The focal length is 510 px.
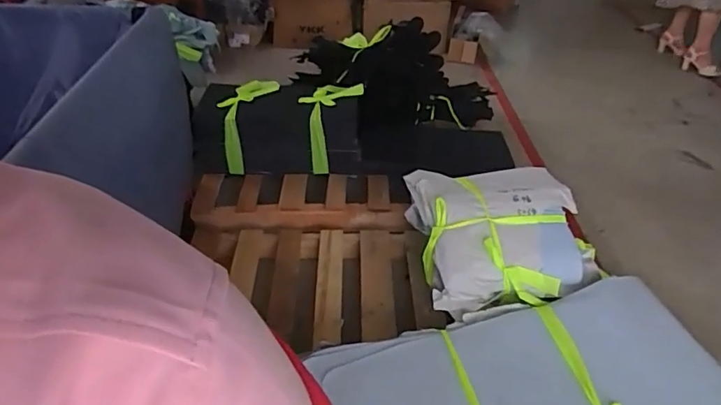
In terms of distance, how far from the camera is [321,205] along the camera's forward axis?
1772 mm

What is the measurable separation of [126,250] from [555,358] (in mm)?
1121

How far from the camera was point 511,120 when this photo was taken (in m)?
2.32

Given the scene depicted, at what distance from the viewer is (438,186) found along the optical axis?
1.45m

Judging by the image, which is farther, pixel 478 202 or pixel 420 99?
pixel 420 99

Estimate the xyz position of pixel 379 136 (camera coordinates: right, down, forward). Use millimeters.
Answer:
(83, -298, 2289)

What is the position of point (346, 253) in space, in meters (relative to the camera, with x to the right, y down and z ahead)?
(-0.047, 0.170, 1.681)

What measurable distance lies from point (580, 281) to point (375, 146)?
1205mm

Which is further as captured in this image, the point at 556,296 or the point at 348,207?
the point at 348,207

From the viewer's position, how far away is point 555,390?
1.05m

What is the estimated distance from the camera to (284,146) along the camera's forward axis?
1844 millimetres

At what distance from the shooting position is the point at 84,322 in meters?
0.14

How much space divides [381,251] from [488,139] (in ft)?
2.44

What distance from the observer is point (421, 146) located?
2.23m

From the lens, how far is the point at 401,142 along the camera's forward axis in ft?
7.43

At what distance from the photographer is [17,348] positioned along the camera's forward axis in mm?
138

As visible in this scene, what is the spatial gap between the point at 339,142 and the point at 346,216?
29.1 centimetres

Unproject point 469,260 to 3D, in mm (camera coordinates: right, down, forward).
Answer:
(273, 144, 1270)

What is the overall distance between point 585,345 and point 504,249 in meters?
0.29

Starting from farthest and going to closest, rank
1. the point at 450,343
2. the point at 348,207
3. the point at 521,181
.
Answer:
1. the point at 348,207
2. the point at 521,181
3. the point at 450,343

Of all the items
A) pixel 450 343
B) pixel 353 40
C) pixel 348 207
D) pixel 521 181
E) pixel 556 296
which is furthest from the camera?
pixel 353 40

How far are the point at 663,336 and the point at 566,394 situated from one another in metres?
0.29

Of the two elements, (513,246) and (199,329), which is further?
(513,246)
